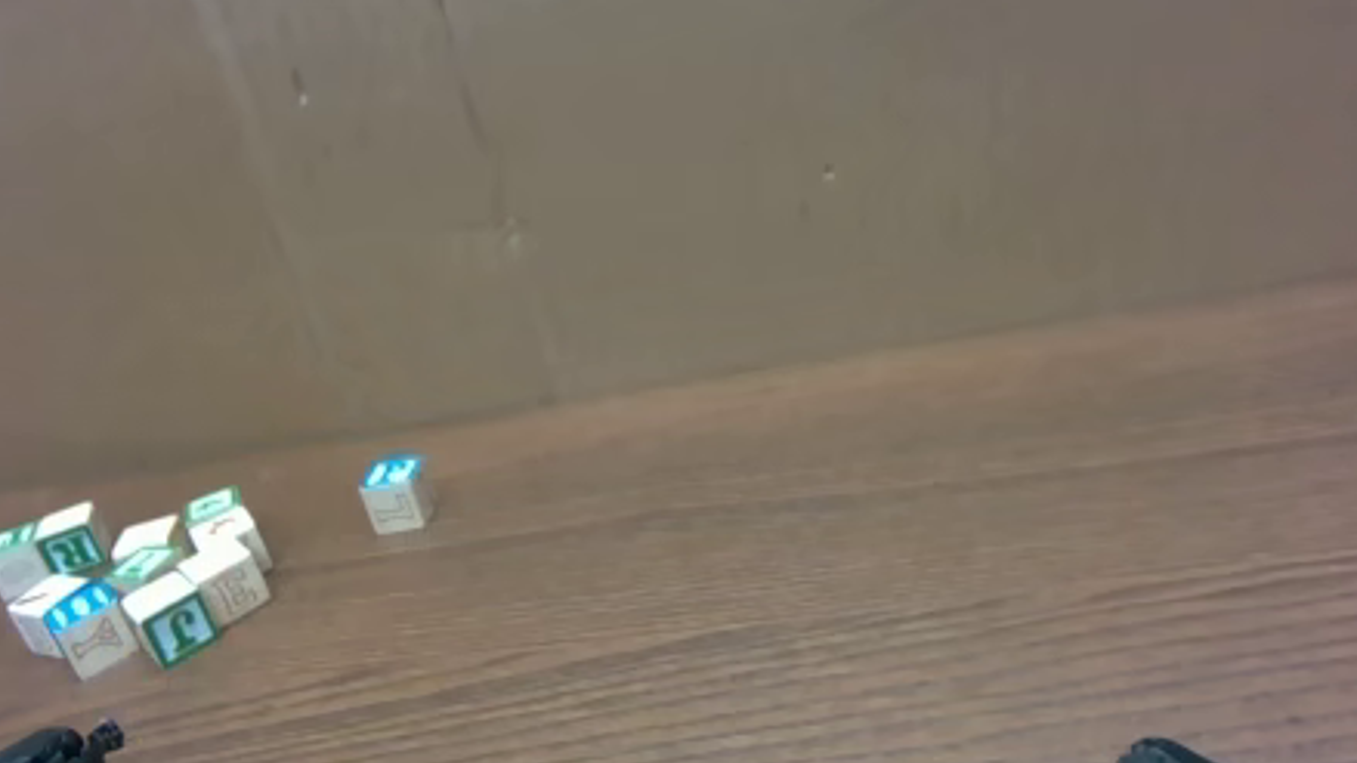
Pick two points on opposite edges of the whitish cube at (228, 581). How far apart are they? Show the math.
Real size ~ 3.9 cm
Endpoints: (204, 547), (249, 610)
Size in pixels = sqrt((249 - 204)**2 + (610 - 547)**2) = 77 px
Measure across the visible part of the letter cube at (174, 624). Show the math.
Real size ~ 3.9 cm
Endpoints: (151, 585), (192, 654)
Size in pixels = sqrt((192 - 151)**2 + (654 - 585)**2) = 80 px
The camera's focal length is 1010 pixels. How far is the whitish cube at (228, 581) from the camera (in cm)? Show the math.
Depth = focal length * real size / size in pixels = 1010 * 3.9 / 77 = 51.2 cm
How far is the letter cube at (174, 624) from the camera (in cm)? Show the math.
Depth = focal length * real size / size in pixels = 1010 * 3.9 / 80 = 49.2 cm
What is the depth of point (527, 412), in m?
0.657
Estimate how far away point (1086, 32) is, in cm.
52.3
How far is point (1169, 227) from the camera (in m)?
0.561
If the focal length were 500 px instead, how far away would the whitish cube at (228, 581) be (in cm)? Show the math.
Depth = focal length * real size / size in pixels = 500 * 3.9 / 77 = 25.3 cm
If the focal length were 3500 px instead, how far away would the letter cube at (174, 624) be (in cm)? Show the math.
Depth = focal length * real size / size in pixels = 3500 * 3.9 / 80 = 170.6 cm
